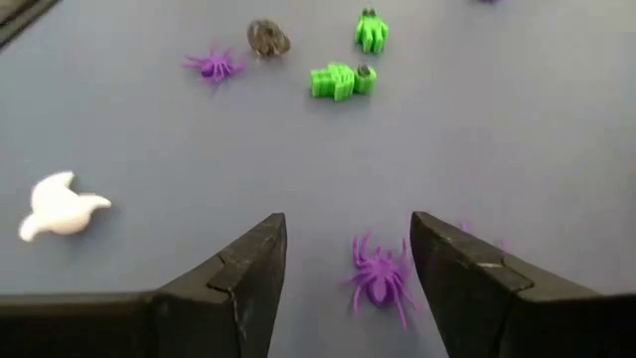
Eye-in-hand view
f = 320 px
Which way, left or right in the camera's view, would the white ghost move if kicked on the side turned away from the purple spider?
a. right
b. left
a
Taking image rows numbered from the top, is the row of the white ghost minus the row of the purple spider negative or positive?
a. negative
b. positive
a
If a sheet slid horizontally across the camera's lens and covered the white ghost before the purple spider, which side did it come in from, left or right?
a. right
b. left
b
